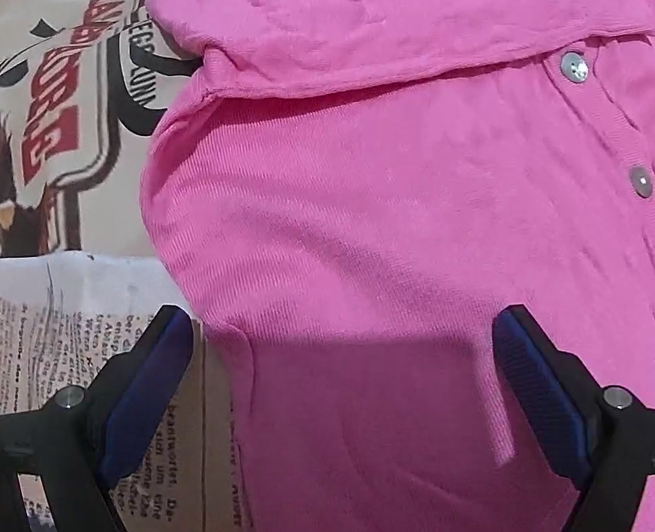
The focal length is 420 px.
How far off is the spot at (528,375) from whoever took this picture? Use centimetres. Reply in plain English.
The estimated depth of the spot at (528,375) from the camera is 9.0 centimeters.
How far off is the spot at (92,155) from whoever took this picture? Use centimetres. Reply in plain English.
The estimated depth of the spot at (92,155) from the camera is 14.7 centimeters.
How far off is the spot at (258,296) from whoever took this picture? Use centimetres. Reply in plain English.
The estimated depth of the spot at (258,296) from the camera is 12.1 centimeters.
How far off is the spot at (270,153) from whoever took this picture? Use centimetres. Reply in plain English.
The estimated depth of the spot at (270,153) from the camera is 13.5 centimeters.
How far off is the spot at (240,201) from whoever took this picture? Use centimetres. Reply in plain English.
The estimated depth of the spot at (240,201) from the camera is 13.1 centimeters.
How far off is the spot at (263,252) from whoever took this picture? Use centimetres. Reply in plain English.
The estimated depth of the spot at (263,252) from the camera is 12.5 centimeters.
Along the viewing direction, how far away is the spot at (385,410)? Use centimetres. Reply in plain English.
The spot at (385,410) sits 10.8 centimeters from the camera.
